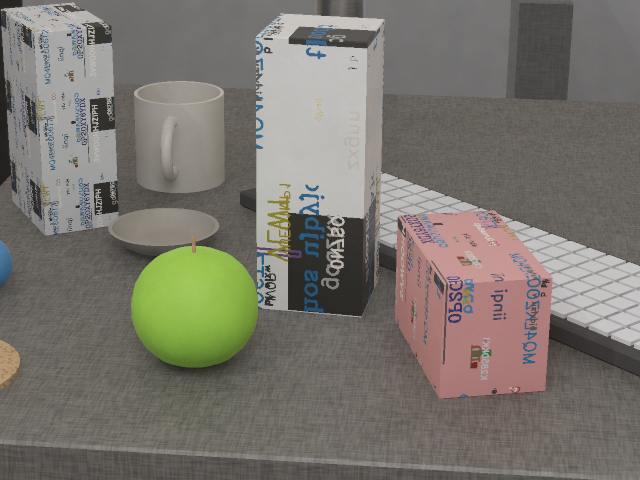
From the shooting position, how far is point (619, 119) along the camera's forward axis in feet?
5.070

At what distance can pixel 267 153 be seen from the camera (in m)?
1.044

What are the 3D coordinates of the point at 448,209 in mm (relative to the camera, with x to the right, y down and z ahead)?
(103, -24, 1236)

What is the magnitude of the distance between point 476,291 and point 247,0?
3.309m

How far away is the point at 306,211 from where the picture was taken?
1.053 metres

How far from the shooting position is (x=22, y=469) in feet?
2.971

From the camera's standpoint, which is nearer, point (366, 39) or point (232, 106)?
point (366, 39)

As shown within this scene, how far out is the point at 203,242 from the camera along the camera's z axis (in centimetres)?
117.1

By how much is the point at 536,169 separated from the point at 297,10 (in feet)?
9.253

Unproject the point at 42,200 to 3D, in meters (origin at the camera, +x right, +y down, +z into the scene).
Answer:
(-0.218, -0.031, 1.209)

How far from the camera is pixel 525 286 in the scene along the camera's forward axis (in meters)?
0.939

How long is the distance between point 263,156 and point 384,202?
0.228m

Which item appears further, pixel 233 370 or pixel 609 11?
pixel 609 11

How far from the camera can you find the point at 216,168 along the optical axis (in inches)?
52.40

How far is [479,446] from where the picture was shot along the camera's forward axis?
0.900m

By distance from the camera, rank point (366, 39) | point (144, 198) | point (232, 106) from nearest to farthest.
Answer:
point (366, 39)
point (144, 198)
point (232, 106)

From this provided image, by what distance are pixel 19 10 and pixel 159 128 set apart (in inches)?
6.09
